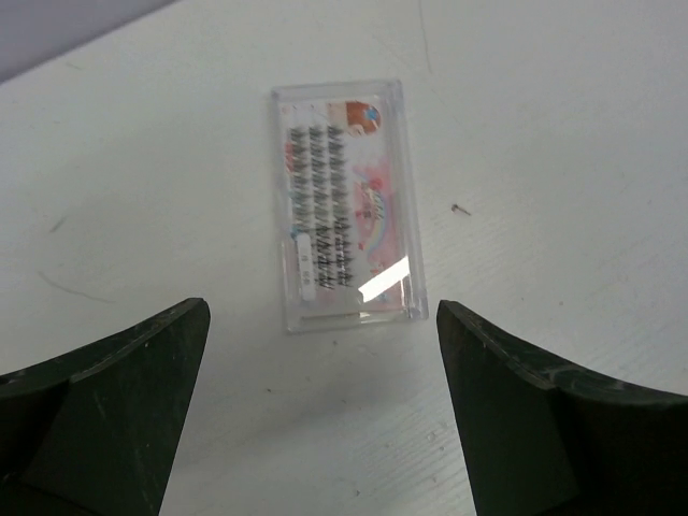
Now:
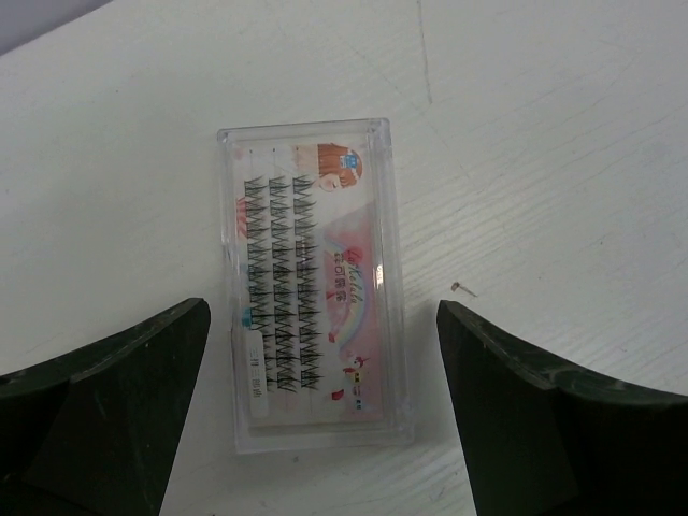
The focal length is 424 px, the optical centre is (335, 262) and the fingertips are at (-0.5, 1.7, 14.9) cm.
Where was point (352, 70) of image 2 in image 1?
[369, 48]
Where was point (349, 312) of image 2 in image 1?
[373, 226]
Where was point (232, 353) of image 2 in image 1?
[284, 257]
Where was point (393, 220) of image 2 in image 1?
[407, 159]
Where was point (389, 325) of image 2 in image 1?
[405, 235]
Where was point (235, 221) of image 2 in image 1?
[283, 159]
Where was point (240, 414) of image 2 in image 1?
[291, 307]
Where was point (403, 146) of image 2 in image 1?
[412, 104]
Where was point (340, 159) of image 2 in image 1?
[363, 113]
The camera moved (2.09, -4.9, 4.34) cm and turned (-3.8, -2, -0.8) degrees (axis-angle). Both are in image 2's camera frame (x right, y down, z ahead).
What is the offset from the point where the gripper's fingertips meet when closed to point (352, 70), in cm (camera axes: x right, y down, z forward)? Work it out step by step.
Same point in image 1: (369, 48)
Lens distortion: small
Without the rotation = (369, 48) rotated by (3.8, 2, 0.8) degrees = (389, 11)
Shift in y = 11 - 70 = -59 px
Pixels from centre = 11 - 262 = -251 px
Depth = (focal length * move down - pixels from centre * move ahead) / shift = (424 * (-4.9) - (-251) * 4.34) / (-59) = (-2077.6 - (-1089.34)) / (-59) = -988.26 / (-59) = 16.8 cm
Right of the camera = (x - centre x) * depth / focal length = (352 - 335) * 16.8 / 424 = 0.7 cm
Down from the camera = (y - centre y) * depth / focal length = (70 - 262) * 16.8 / 424 = -7.6 cm
Offset = (right, down, depth) - fingertips = (0.7, -7.6, 16.8) - (-0.5, 1.7, 14.9) = (1.2, -9.3, 1.9) cm
Between the fingers? no
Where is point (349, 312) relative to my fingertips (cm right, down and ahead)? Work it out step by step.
Same point in image 1: (373, 226)
Lens distortion: small
Without the rotation = (373, 226) rotated by (3.8, 2, 0.8) degrees = (389, 198)
Shift in y = 198 - 312 = -114 px
Pixels from centre = 198 - 262 = -64 px
Depth = (focal length * move down - pixels from centre * move ahead) / shift = (424 * (-4.9) - (-64) * 4.34) / (-114) = (-2077.6 - (-277.76)) / (-114) = -1799.84 / (-114) = 15.8 cm
Right of the camera = (x - centre x) * depth / focal length = (349 - 335) * 15.8 / 424 = 0.5 cm
Down from the camera = (y - centre y) * depth / focal length = (312 - 262) * 15.8 / 424 = 1.9 cm
Offset = (right, down, depth) - fingertips = (0.5, 1.9, 15.8) - (-0.5, 1.7, 14.9) = (1.0, 0.2, 0.9) cm
Between the fingers? yes
